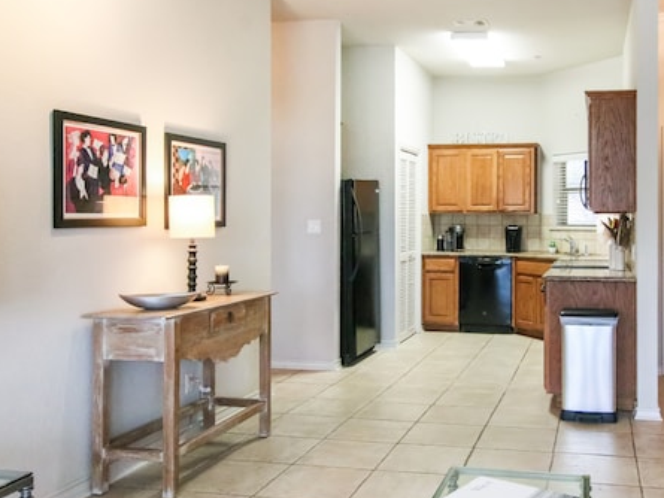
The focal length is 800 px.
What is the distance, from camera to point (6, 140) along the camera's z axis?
3.15m

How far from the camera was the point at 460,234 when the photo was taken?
29.7 ft

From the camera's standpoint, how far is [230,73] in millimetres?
4926

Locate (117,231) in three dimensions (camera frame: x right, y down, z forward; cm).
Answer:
(-102, -8, 385)

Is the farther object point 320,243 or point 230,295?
point 320,243

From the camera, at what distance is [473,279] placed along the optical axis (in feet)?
28.2

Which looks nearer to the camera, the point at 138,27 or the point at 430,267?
the point at 138,27

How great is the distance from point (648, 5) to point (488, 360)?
336 cm

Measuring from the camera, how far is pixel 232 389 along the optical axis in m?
5.07

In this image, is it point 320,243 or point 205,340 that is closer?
point 205,340

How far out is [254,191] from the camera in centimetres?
526

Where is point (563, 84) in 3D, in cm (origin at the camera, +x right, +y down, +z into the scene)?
(253, -181, 862)

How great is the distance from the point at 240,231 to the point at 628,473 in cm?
268

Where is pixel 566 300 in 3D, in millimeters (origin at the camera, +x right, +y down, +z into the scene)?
(1512, 332, 5075)

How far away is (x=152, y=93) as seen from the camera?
4112mm

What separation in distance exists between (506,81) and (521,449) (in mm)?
5718

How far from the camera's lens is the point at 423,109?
865cm

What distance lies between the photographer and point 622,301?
4.92m

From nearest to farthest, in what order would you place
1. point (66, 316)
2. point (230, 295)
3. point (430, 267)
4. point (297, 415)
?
point (66, 316)
point (230, 295)
point (297, 415)
point (430, 267)

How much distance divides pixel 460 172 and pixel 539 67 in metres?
1.40

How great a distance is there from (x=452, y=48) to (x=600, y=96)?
2731 mm

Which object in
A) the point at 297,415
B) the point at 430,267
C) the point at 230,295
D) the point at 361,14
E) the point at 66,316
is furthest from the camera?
the point at 430,267

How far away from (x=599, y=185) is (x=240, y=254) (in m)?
2.33
